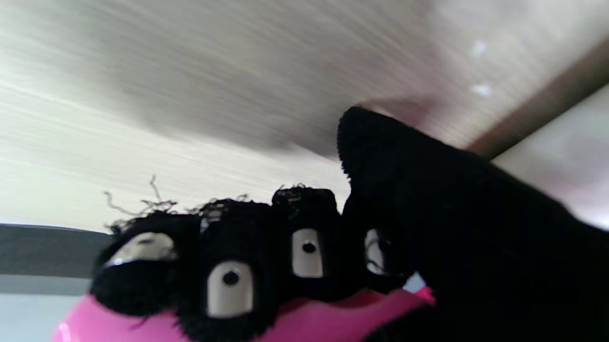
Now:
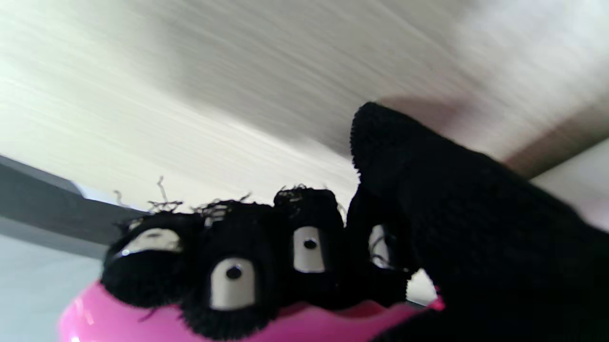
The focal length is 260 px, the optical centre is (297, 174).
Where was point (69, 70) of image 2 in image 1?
out of view
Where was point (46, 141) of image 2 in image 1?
out of view
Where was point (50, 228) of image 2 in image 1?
out of view
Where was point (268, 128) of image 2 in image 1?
[33, 77]
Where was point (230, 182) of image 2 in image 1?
[68, 169]
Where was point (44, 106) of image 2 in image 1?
out of view
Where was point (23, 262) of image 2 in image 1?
out of view
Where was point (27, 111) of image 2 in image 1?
out of view
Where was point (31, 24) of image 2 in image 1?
out of view
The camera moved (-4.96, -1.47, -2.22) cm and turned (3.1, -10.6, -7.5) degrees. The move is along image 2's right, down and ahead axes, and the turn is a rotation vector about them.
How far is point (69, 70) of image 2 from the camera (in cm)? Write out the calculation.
Same point in image 1: out of view, so can't triangulate
Depth ≈ 11.4 cm
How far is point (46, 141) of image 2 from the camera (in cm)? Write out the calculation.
Same point in image 1: out of view, so can't triangulate
Depth ≈ 20.0 cm
